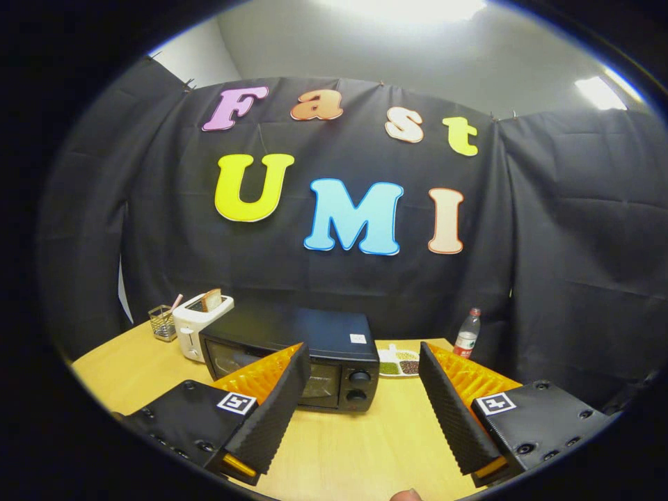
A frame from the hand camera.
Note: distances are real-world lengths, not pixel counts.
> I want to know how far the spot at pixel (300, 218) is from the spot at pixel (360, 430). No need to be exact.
0.79 m
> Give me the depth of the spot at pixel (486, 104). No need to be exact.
0.96 m
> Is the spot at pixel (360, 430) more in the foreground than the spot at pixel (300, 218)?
yes
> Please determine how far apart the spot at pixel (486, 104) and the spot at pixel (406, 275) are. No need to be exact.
1.45 m
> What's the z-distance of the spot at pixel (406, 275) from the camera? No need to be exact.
0.87 m
